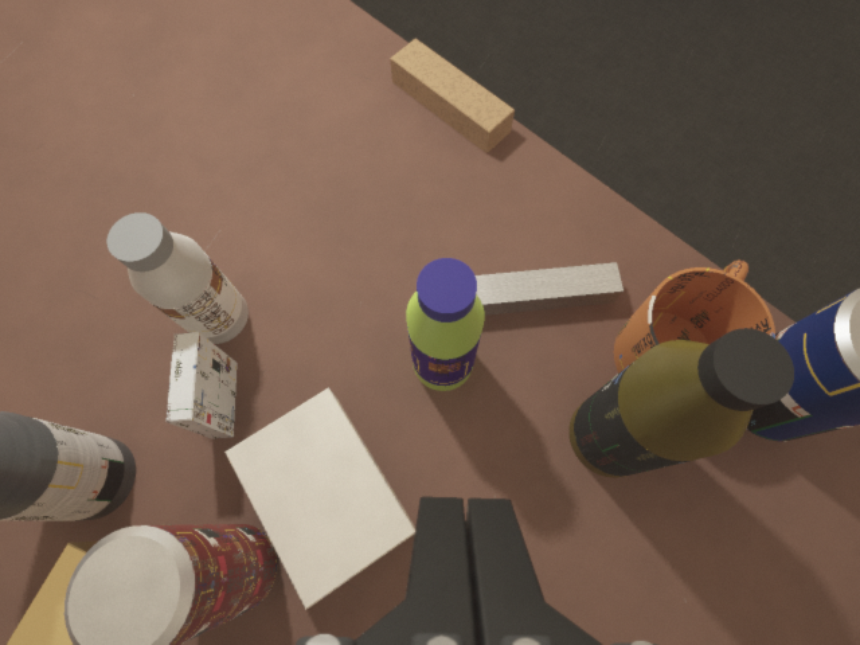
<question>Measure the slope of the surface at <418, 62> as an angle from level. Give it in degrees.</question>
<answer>0</answer>
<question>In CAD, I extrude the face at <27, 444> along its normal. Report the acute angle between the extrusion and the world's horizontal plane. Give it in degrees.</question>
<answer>28</answer>
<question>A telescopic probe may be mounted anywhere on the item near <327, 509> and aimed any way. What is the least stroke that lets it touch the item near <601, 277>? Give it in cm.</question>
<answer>9.1</answer>
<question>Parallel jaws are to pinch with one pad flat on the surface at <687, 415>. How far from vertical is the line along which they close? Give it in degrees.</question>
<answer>67</answer>
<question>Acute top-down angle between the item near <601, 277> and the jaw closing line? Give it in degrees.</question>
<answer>7</answer>
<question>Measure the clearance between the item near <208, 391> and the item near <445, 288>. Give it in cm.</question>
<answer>12.7</answer>
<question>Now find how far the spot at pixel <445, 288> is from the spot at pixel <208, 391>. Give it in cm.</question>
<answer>17.3</answer>
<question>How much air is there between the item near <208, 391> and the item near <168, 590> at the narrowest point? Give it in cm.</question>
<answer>5.7</answer>
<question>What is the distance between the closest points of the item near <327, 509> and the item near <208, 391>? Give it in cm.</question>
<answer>1.6</answer>
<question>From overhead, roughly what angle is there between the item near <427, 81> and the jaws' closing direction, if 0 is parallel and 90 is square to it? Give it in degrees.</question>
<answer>42</answer>
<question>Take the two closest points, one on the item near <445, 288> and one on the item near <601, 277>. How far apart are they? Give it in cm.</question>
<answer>1.0</answer>
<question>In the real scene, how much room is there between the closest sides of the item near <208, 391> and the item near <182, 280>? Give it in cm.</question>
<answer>1.6</answer>
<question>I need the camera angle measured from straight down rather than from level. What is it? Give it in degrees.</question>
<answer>20</answer>
